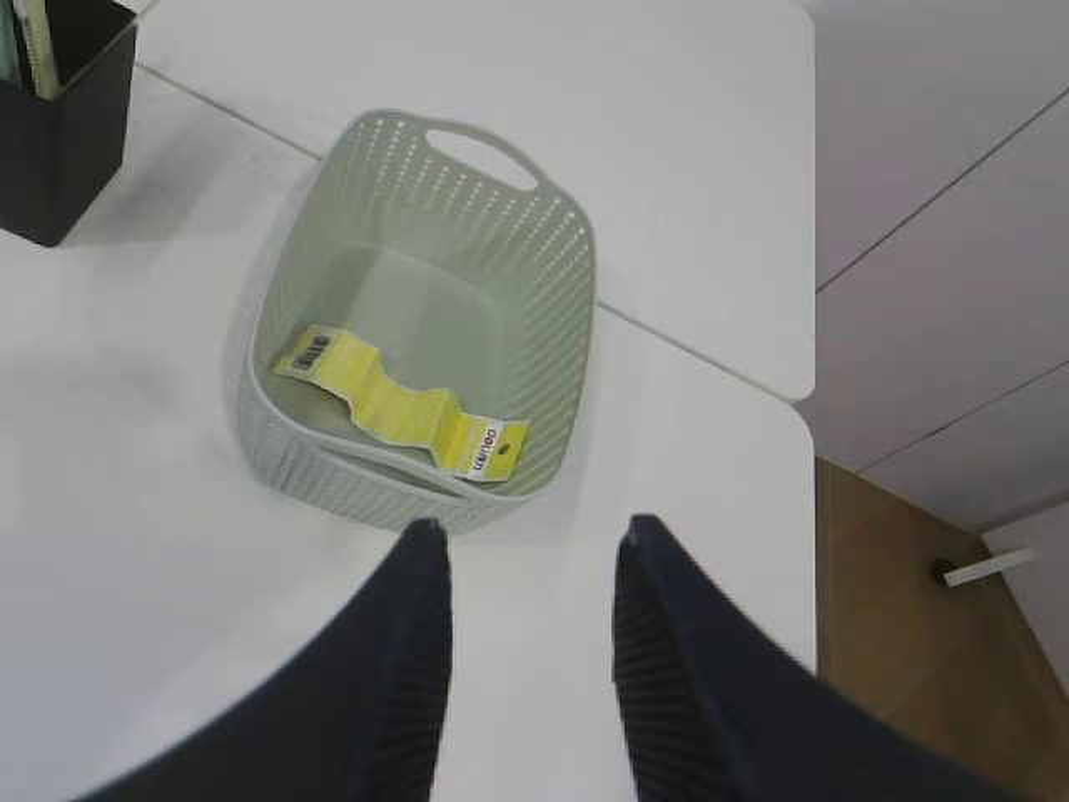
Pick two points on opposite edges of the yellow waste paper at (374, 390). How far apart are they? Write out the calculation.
Physical size ≈ 13.1 cm
Edge pixels: (294, 349), (515, 464)
Size in the image = √((515 − 294)² + (464 − 349)²) = 249 px
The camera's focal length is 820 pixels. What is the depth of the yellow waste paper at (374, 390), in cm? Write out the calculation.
Depth = focal length × physical size / size in the image = 820 × 13.1 / 249 = 43.1 cm
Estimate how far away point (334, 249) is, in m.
0.482
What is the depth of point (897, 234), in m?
1.181
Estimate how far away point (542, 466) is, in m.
0.395
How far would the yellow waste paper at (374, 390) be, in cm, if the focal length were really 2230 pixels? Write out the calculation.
Depth = focal length × physical size / size in the image = 2230 × 13.1 / 249 = 117.3 cm
